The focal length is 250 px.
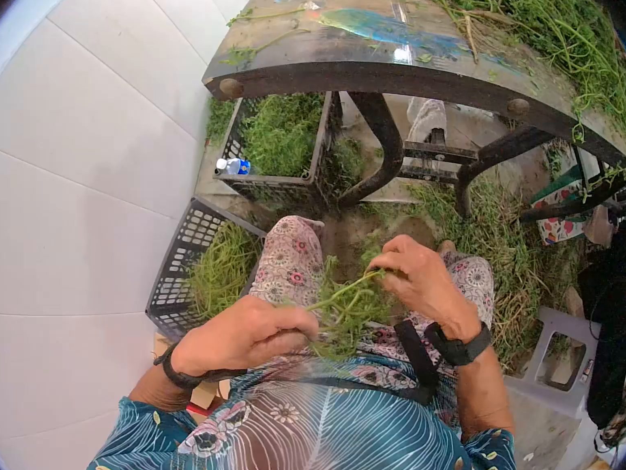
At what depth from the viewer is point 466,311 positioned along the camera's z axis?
23.1 centimetres

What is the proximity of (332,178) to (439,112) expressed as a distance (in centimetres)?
53.4

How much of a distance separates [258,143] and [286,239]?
505 millimetres

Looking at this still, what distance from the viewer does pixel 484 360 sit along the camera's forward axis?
0.685 feet

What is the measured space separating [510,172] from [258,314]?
1190 mm

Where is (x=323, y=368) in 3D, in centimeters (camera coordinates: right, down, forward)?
(1.4, 16.9, 28.6)

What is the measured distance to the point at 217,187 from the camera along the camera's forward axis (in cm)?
107.2

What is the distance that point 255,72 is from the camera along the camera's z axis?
228mm

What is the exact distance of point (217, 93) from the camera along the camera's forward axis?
26.0 centimetres

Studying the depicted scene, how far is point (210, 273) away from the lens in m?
0.788

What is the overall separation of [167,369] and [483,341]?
354mm

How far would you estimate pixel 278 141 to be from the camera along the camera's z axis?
2.540 feet

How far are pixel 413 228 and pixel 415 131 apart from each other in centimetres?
43.6

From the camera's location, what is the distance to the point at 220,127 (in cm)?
111.0

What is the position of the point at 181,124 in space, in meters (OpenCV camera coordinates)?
(-0.611, -0.524, 0.971)

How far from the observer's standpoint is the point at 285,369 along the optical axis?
1.041 feet

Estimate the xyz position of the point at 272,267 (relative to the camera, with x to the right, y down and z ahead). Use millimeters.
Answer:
(-71, 56, 435)

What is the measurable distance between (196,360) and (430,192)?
942mm
